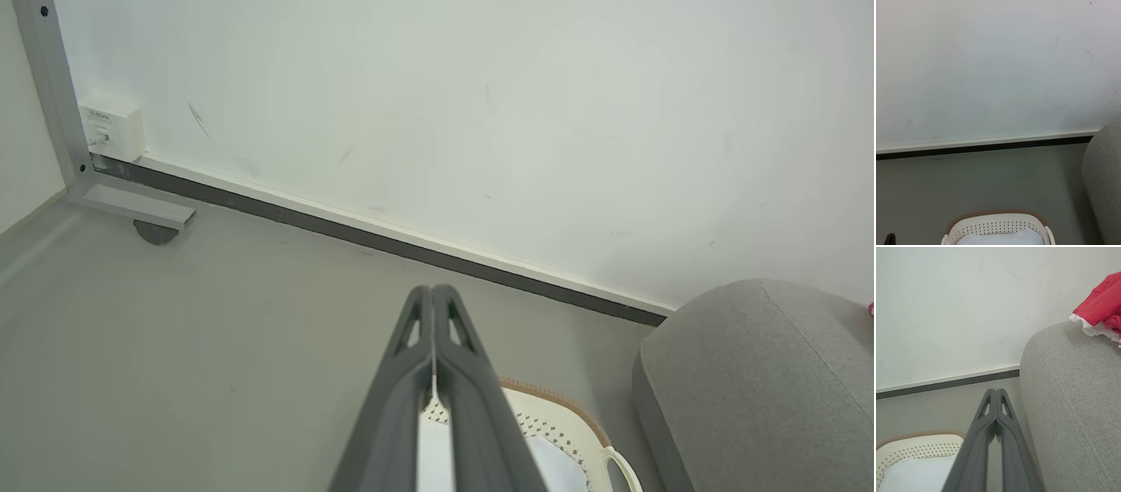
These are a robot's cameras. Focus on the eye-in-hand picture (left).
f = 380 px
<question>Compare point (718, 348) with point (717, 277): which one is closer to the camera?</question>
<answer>Point (718, 348)</answer>
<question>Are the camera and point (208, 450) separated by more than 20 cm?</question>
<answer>Yes</answer>
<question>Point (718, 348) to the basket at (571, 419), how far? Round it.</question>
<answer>25 cm</answer>
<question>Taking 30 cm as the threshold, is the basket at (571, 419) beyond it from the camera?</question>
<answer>Yes</answer>
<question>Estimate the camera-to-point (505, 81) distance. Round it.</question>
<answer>63 cm</answer>
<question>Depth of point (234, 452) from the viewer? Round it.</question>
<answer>45 cm</answer>
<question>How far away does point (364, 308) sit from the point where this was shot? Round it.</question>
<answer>70 cm</answer>
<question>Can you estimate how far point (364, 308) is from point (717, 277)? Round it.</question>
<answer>79 cm</answer>
